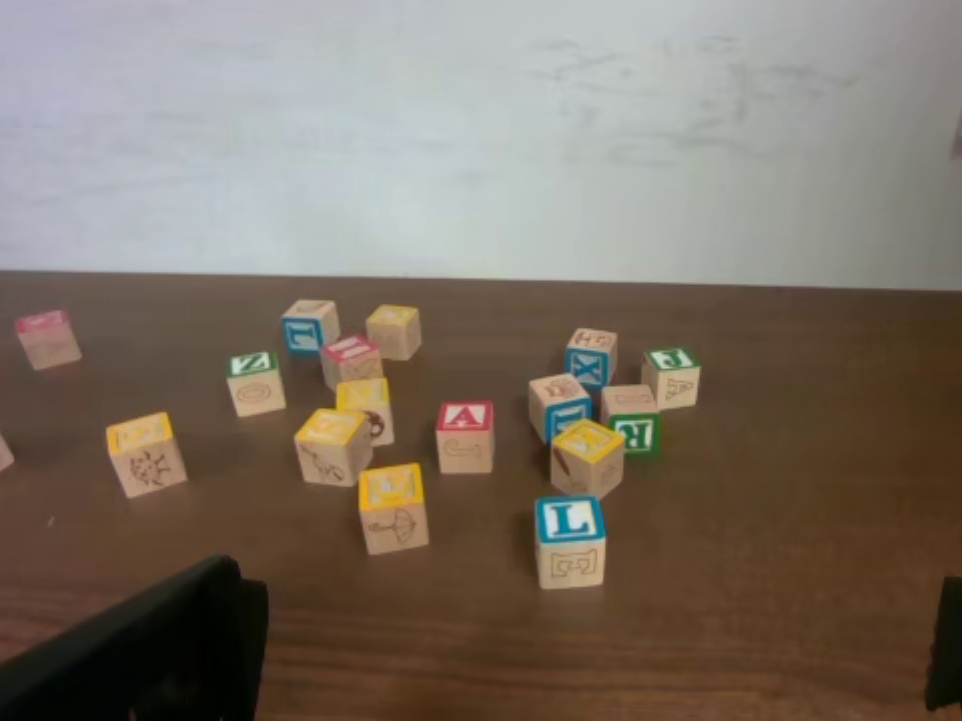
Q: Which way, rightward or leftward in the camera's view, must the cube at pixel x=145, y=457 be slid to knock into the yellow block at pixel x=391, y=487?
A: rightward
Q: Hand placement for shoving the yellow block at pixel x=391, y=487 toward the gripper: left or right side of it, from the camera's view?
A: left
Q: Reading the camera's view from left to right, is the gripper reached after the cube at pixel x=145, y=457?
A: yes
